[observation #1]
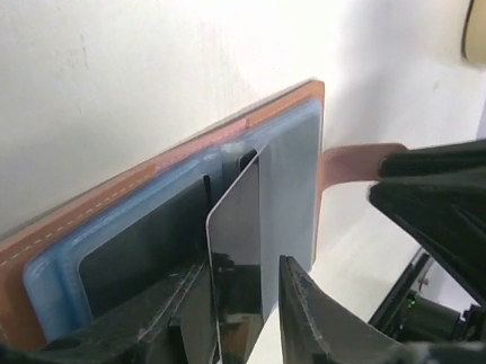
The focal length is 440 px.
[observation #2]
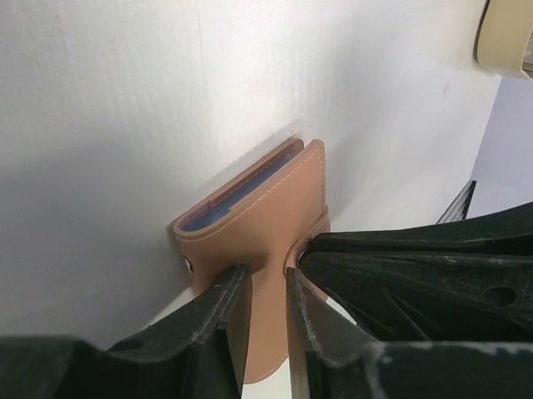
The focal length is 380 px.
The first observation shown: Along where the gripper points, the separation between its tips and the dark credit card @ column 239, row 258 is 6 mm.
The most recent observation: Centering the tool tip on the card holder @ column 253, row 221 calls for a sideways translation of 4 mm to the left.
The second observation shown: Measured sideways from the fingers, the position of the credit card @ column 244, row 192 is 8 mm to the left.
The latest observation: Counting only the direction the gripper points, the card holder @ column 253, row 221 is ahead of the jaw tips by 9 mm.
